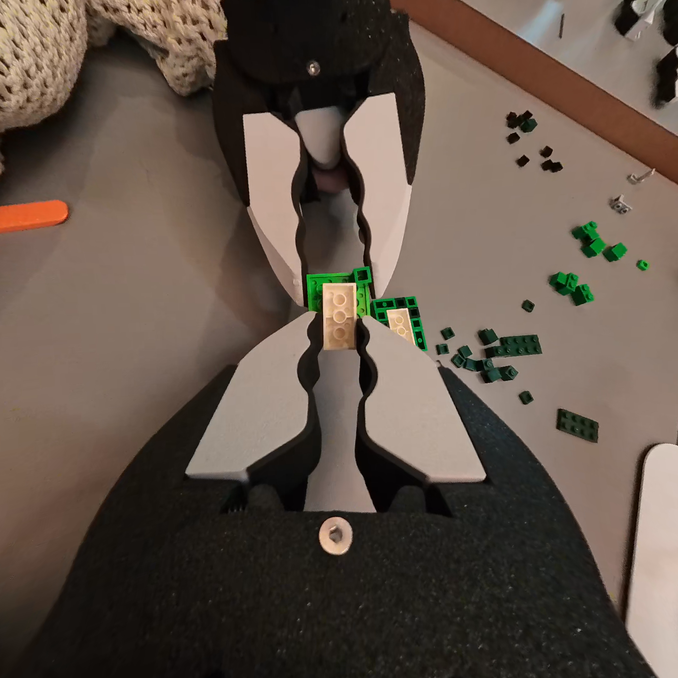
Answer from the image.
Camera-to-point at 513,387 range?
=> About 219 mm.
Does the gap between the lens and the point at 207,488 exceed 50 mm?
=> yes
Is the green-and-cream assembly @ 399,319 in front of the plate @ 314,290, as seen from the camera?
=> no
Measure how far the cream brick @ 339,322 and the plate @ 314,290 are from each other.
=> I get 25 mm.
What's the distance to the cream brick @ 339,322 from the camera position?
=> Its depth is about 137 mm.
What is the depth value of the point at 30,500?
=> Approximately 152 mm.
